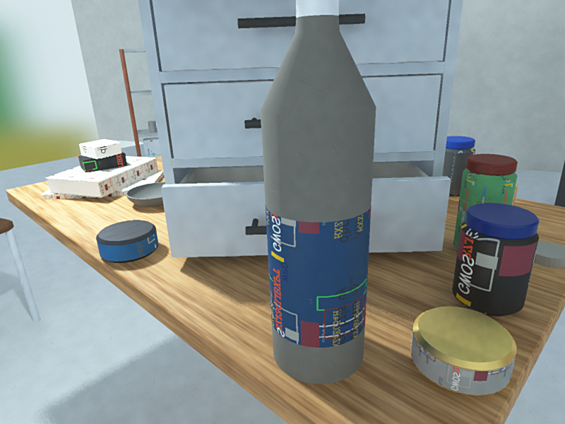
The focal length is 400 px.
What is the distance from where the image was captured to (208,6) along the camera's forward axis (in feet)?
1.64

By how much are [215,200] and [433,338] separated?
30.4 cm

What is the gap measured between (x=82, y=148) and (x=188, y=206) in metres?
0.50

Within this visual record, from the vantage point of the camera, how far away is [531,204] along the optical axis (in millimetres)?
730

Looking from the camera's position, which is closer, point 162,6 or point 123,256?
point 162,6

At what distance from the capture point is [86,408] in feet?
4.21

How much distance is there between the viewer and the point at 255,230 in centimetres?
49.5

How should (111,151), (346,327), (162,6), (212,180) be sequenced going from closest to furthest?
(346,327)
(162,6)
(212,180)
(111,151)

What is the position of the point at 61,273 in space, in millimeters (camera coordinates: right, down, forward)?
(-1169, 323, 2111)

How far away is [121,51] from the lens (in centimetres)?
198.8

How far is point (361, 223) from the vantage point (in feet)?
1.01

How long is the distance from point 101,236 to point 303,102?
42.8cm

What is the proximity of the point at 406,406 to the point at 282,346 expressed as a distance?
0.11 m

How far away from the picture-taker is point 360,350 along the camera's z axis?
1.192 feet

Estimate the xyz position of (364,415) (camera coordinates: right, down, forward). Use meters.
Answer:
(0.065, 0.163, 0.321)

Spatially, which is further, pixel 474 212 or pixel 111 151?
pixel 111 151

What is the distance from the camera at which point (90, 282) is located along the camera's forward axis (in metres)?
2.01

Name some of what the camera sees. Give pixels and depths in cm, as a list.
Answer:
- bottle [318,199]: 28.9 cm
- jar [495,258]: 40.4 cm
- box [100,148]: 86.0 cm
- can [462,350]: 33.5 cm
